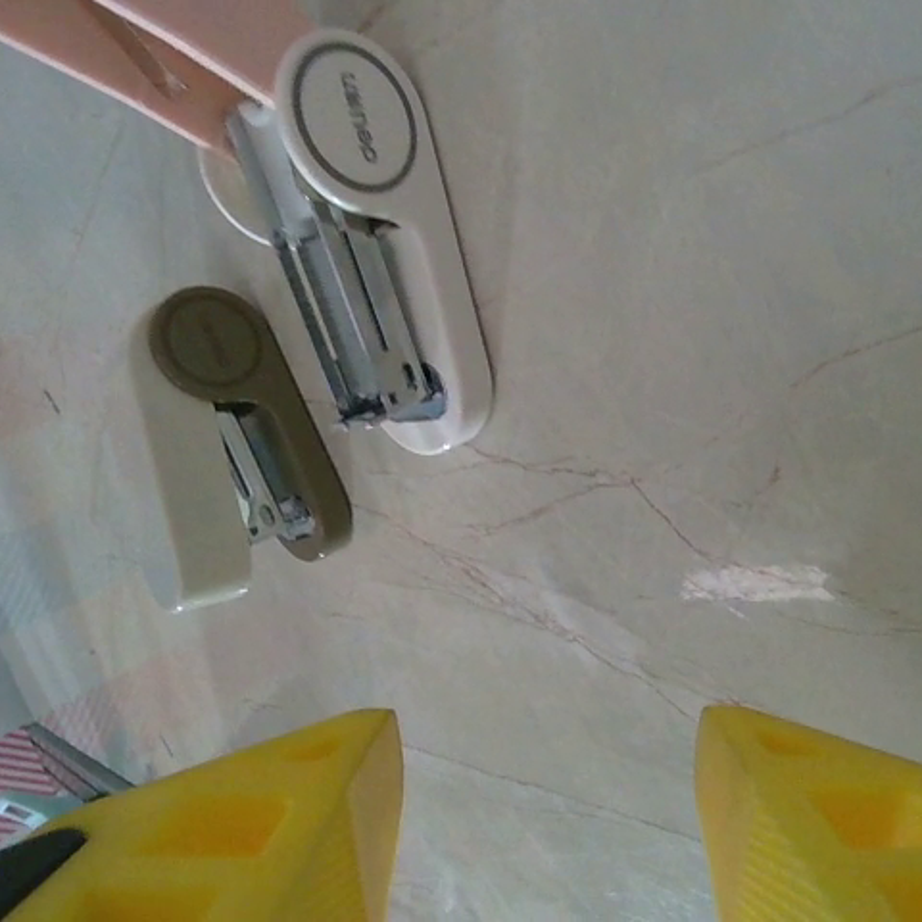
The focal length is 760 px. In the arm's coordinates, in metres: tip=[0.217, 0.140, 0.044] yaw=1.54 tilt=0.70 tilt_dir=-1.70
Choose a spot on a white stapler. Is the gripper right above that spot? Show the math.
White stapler: at (373, 252)
Spot straight below the gripper: (693, 615)
Offset right in the picture: about -0.051 m
Offset up in the picture: about 0.053 m
Picture right, in the arm's axes = (cos(yaw), sin(yaw)) = (cos(1.54), sin(1.54)) = (0.031, 1.000)
Picture up, in the arm's axes = (-sin(yaw), cos(yaw)) = (-1.000, 0.031)
Move = offset right * picture right + offset up * picture up = -0.051 * (0.031, 1.000) + 0.053 * (-1.000, 0.031) = (-0.055, -0.049) m
Goal = tip + move = (0.217, 0.140) + (-0.055, -0.049) = (0.162, 0.091) m
Length of the move = sqrt((-0.055)^2 + (-0.049)^2) = 0.074 m
Lined up (within 0.02 m)? 0.074 >= 0.02, so no
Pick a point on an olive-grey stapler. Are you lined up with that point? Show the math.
Olive-grey stapler: at (237, 452)
Spot straight below the gripper: (693, 615)
Offset right in the picture: about -0.104 m
Offset up in the picture: about 0.007 m
Picture right, in the arm's axes = (cos(yaw), sin(yaw)) = (cos(1.54), sin(1.54)) = (0.031, 1.000)
Picture up, in the arm's axes = (-sin(yaw), cos(yaw)) = (-1.000, 0.031)
Move = offset right * picture right + offset up * picture up = -0.104 * (0.031, 1.000) + 0.007 * (-1.000, 0.031) = (-0.010, -0.104) m
Goal = tip + move = (0.217, 0.140) + (-0.010, -0.104) = (0.207, 0.036) m
Length of the move = sqrt((-0.010)^2 + (-0.104)^2) = 0.104 m
Lined up (within 0.02 m)? 0.104 >= 0.02, so no
